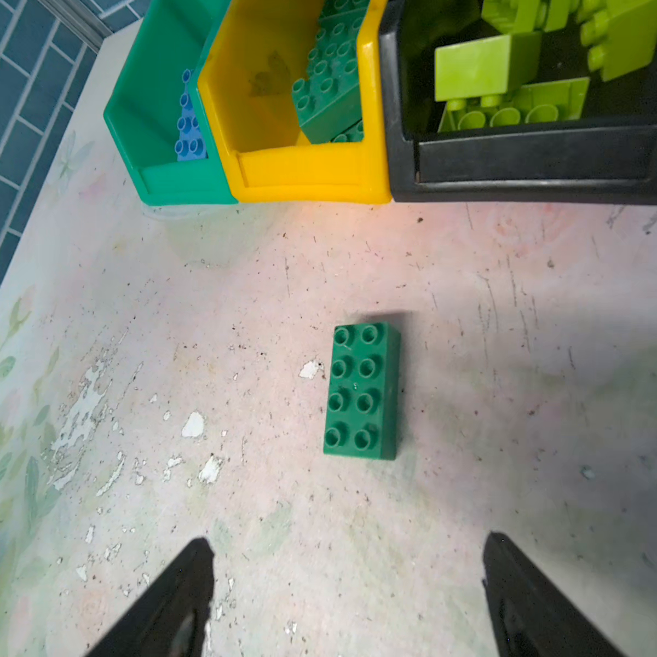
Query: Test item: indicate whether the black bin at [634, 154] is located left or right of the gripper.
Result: That's right.
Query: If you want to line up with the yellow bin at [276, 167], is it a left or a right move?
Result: Easy: left.
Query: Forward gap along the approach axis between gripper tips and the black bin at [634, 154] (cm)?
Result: 8.9 cm or so.
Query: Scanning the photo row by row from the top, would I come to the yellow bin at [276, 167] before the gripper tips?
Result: Yes.
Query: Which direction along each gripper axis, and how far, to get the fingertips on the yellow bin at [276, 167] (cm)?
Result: You'd move 3.8 cm to the left, 7.6 cm up and 18.9 cm forward.
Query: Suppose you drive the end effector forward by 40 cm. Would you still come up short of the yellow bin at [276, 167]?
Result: No
